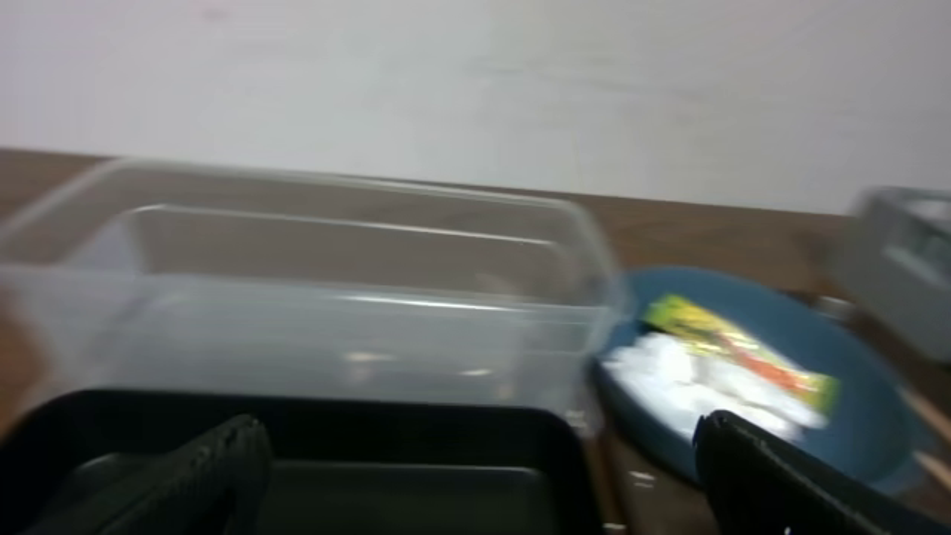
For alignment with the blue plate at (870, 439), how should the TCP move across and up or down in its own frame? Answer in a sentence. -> Move 241 millimeters to the right and 152 millimeters down.
